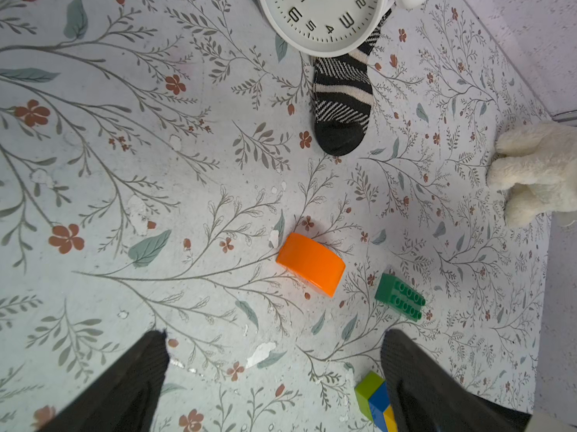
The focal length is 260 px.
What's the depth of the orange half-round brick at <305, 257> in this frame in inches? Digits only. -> 9.1
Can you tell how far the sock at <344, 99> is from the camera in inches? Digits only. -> 10.6
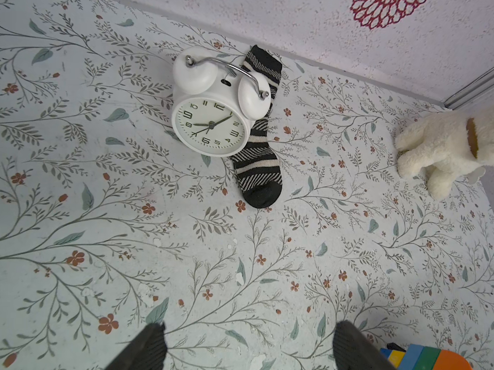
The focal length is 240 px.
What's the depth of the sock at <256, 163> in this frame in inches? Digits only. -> 14.8
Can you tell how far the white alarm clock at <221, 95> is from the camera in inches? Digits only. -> 10.5
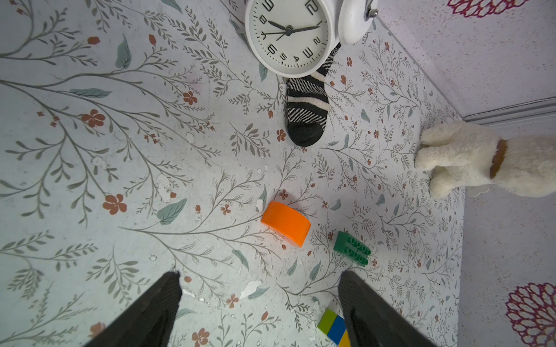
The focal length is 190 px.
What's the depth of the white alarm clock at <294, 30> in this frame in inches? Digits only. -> 8.3
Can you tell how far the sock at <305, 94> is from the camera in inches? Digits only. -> 11.5
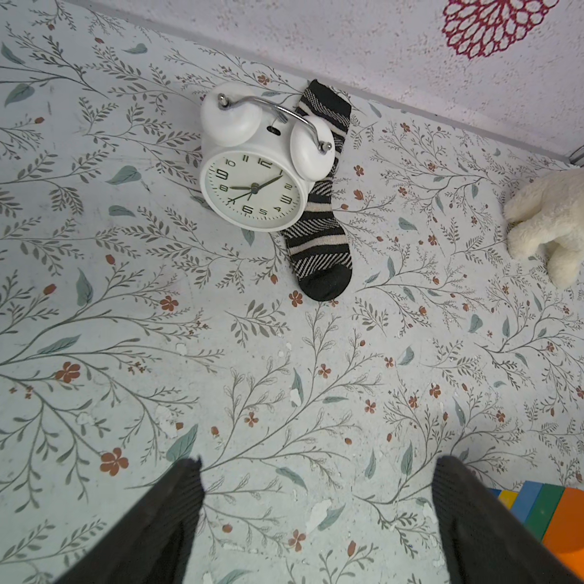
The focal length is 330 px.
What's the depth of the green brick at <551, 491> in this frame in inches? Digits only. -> 12.2
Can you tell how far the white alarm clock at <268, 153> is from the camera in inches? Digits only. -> 10.7
